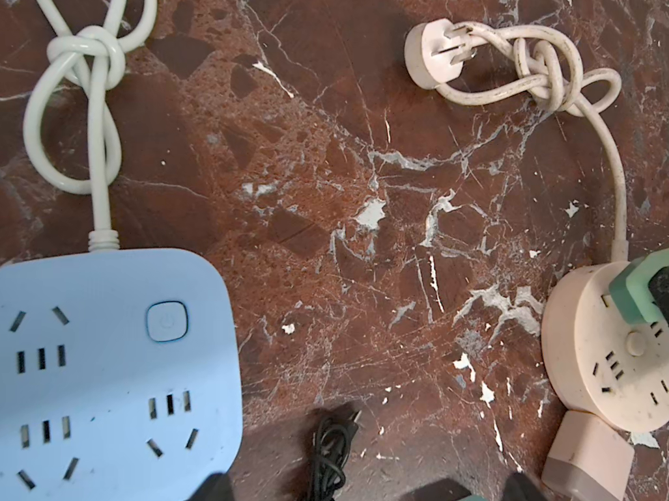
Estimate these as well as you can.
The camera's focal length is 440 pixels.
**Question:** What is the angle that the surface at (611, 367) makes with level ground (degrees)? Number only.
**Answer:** 1

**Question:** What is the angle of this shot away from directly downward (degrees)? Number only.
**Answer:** 20

